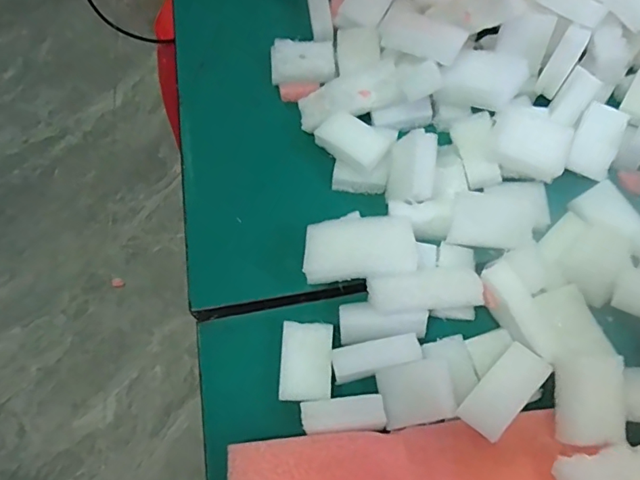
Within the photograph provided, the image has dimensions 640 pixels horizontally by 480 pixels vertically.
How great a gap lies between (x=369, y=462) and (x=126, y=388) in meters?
0.909

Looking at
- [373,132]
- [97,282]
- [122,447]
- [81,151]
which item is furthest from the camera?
[81,151]

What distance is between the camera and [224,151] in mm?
373

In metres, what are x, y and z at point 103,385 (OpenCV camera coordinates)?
(-0.447, 0.301, 1.046)

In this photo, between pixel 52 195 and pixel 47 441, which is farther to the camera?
pixel 52 195

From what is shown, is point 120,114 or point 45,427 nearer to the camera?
point 45,427

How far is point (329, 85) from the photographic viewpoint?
1.173 ft

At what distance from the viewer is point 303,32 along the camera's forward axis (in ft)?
1.247

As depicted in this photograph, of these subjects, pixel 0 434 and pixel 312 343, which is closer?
pixel 312 343

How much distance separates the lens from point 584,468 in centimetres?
20.9

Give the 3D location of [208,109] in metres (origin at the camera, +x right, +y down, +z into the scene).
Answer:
(-0.082, -0.096, 0.372)

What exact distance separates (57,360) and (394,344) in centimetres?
102.8

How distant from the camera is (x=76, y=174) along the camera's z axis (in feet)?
4.133

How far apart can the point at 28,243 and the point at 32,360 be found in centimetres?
29.2

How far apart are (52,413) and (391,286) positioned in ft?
3.291

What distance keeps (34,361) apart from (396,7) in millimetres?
1058

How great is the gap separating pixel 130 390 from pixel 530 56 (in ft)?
3.213

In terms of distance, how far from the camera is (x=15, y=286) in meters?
1.181

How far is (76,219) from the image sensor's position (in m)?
1.218

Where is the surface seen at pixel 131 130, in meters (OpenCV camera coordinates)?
(-0.490, -0.286, 1.318)

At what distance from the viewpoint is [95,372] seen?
1.054 meters

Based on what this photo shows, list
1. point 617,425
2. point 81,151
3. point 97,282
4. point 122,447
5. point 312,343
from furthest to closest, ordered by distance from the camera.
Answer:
point 81,151, point 97,282, point 122,447, point 312,343, point 617,425

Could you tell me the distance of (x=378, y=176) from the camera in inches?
12.78
